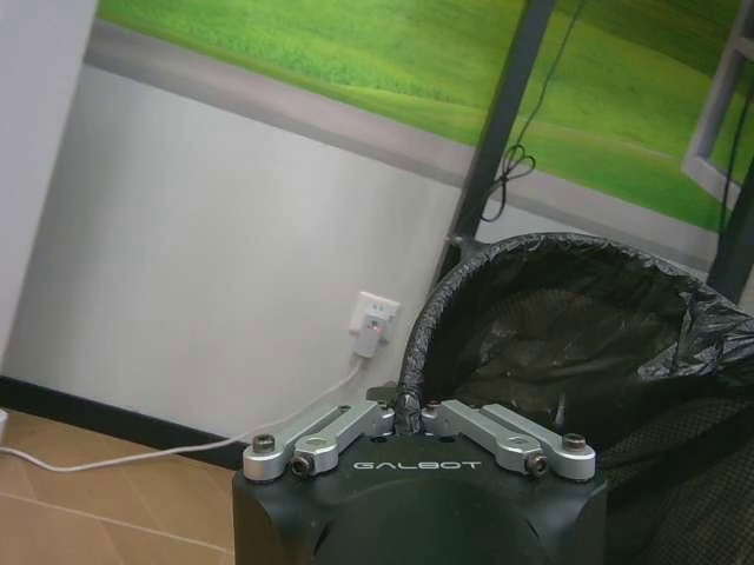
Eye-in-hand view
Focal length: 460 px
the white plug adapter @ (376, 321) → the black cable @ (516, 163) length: 42.3 cm
